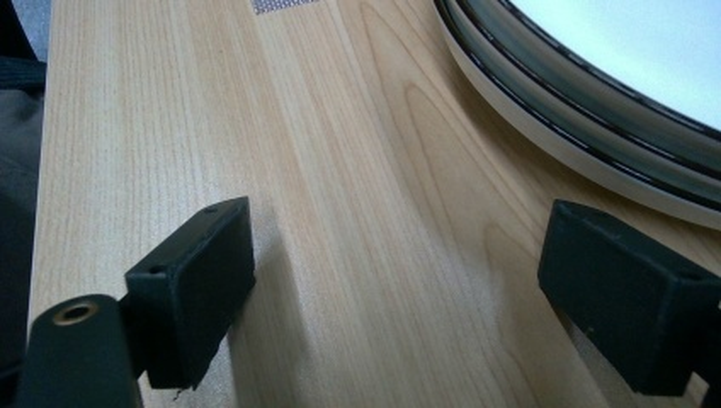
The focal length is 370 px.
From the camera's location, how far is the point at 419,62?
0.139m

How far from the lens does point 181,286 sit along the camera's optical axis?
0.062m

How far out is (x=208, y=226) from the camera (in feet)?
0.245

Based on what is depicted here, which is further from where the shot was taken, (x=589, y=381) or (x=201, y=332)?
(x=589, y=381)

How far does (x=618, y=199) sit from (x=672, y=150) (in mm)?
33

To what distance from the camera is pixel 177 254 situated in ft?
0.214

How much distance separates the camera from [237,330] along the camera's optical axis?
0.095 m

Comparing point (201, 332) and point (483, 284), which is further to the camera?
point (483, 284)

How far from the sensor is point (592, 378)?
3.53 inches

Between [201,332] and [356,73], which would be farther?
[356,73]

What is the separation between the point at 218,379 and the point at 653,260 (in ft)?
0.311

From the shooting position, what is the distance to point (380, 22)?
0.150 m

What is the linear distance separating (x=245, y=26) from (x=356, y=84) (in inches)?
2.18

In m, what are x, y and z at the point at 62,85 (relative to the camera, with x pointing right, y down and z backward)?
(-0.110, -0.044, -0.135)

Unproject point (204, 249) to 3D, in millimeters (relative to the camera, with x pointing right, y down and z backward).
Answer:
(-29, 8, -69)

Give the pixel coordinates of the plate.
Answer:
[613,58]

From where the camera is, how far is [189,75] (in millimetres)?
137

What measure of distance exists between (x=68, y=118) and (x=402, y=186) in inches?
4.65
